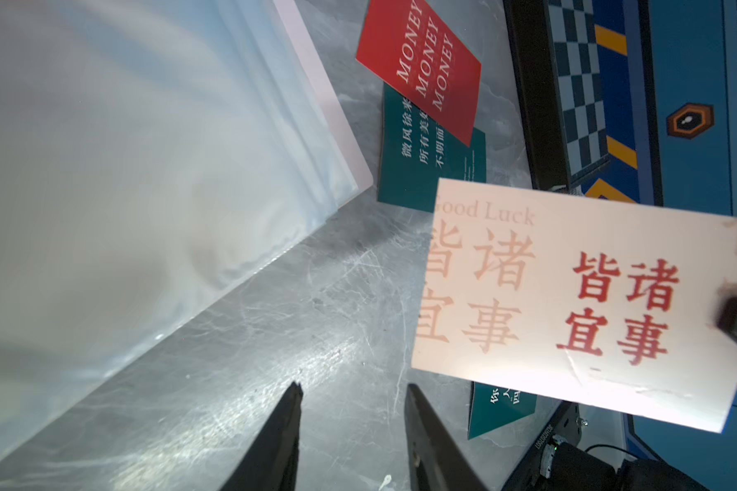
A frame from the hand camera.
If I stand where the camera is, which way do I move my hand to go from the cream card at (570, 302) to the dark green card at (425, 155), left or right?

left

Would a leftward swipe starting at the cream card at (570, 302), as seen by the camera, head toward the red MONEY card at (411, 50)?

yes

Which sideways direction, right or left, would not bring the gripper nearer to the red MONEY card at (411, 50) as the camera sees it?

left

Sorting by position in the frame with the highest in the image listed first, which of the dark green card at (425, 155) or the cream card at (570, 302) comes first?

the dark green card

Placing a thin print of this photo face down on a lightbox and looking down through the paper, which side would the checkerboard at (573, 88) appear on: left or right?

left

